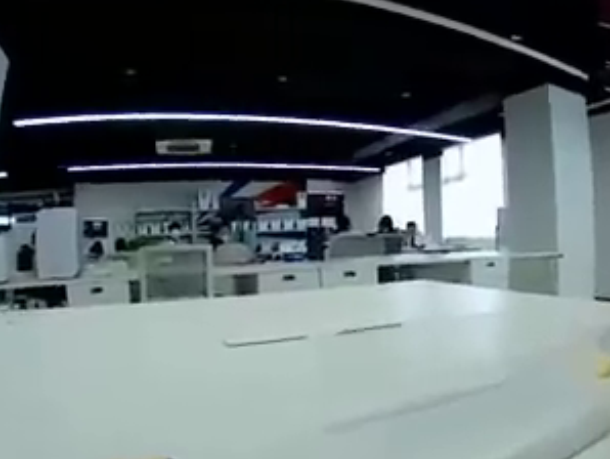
depth of the white table @ x=70, y=392
Answer:
The white table @ x=70, y=392 lies at roughly 0.40 meters from the camera.
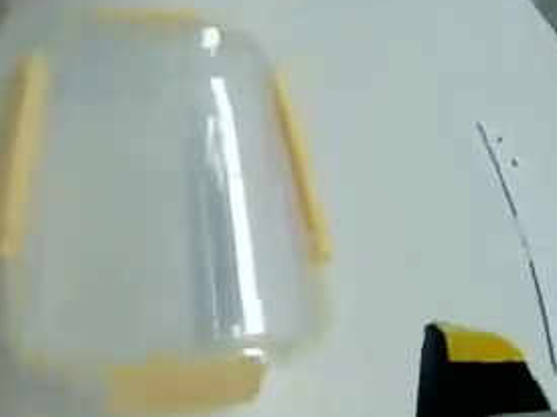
depth of the box @ x=146, y=211
Answer:
The box @ x=146, y=211 lies at roughly 0.27 meters from the camera.
